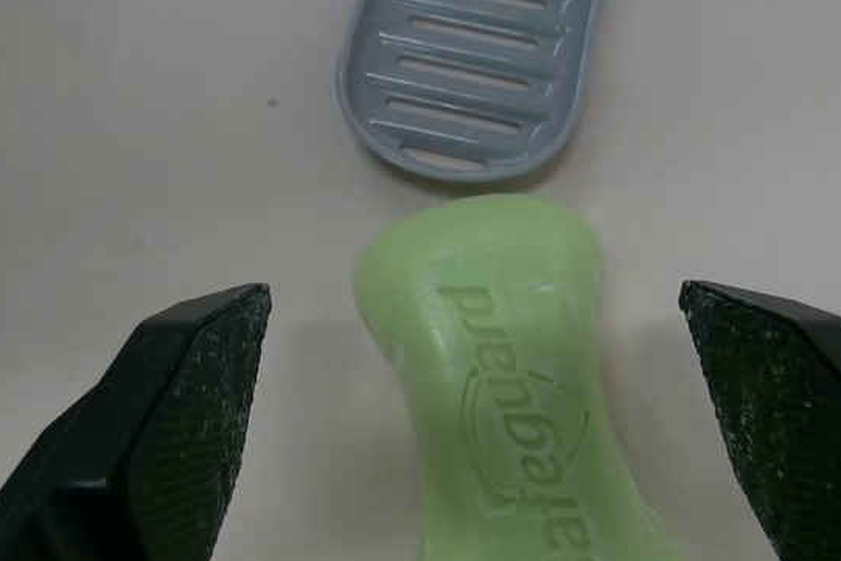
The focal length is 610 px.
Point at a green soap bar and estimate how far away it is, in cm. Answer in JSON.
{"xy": [476, 292], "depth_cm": 10.5}
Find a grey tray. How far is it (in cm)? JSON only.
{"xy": [464, 67], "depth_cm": 14.2}
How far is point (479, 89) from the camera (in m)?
0.140
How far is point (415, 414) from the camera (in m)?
0.106
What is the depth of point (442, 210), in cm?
12.0
